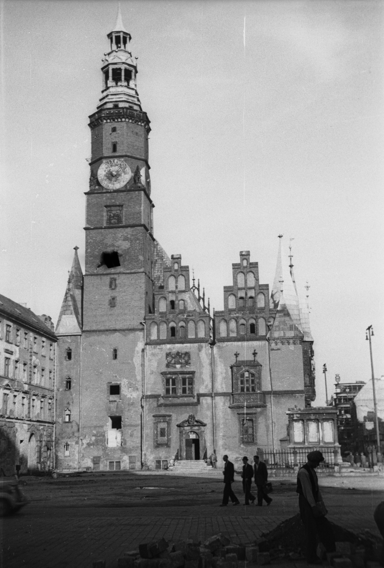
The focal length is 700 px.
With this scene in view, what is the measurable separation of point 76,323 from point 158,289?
716 cm

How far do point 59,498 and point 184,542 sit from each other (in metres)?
15.1

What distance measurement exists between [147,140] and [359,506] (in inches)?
1825

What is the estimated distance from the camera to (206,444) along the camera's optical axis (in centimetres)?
5134

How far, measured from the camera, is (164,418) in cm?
5191

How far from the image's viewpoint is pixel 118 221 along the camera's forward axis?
56500 millimetres

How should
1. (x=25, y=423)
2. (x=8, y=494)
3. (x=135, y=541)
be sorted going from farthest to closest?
(x=25, y=423) → (x=8, y=494) → (x=135, y=541)

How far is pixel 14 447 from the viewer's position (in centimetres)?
4631

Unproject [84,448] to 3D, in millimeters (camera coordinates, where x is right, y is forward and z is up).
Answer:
(-8080, 52406, -12333)

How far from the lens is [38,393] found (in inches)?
2040

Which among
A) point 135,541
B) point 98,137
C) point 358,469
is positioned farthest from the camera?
point 98,137

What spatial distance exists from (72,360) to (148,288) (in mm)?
8331

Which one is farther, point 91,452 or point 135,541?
point 91,452

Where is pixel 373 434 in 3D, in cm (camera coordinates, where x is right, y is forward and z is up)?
(1951, 7519, -1624)

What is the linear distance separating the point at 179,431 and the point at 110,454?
551cm

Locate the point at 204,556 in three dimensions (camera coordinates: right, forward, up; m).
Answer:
(0.17, 9.80, -3.82)

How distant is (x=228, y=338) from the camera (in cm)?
5344

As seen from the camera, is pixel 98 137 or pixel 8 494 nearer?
pixel 8 494

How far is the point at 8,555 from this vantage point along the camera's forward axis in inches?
446

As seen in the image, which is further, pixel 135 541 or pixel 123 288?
pixel 123 288

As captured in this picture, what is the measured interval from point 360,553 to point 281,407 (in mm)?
42340

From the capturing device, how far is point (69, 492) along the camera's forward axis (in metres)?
28.2

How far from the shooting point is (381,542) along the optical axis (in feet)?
32.5
